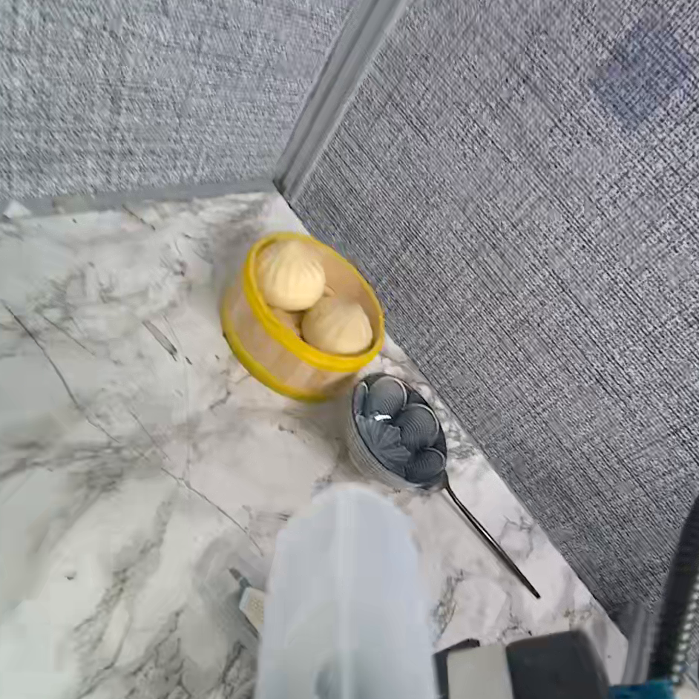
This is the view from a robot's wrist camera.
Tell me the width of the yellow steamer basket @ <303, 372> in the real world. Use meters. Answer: Approximately 0.144 meters.
